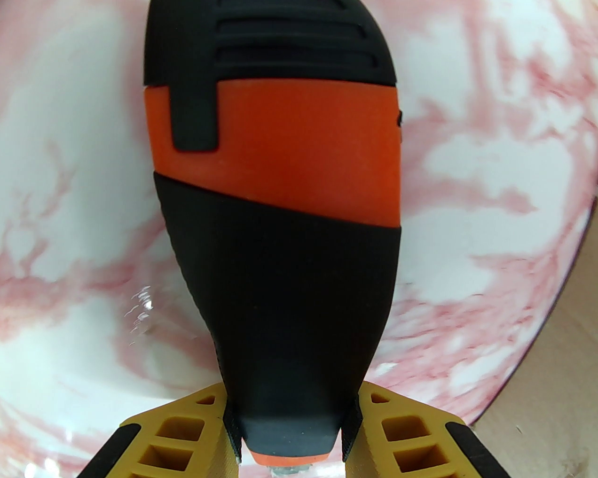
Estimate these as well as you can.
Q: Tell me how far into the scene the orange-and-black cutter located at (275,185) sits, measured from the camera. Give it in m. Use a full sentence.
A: The orange-and-black cutter located at (275,185) is at a depth of 0.045 meters.
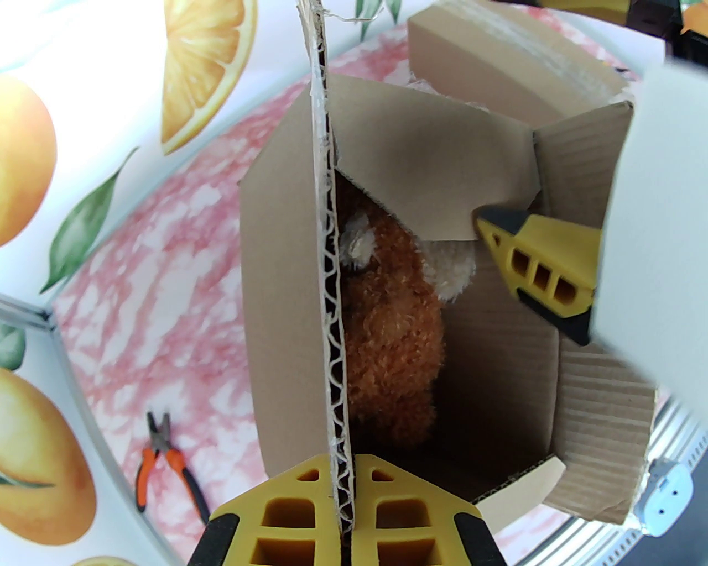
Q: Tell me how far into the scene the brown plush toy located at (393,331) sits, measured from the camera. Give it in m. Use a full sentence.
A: The brown plush toy located at (393,331) is at a depth of 0.213 meters.
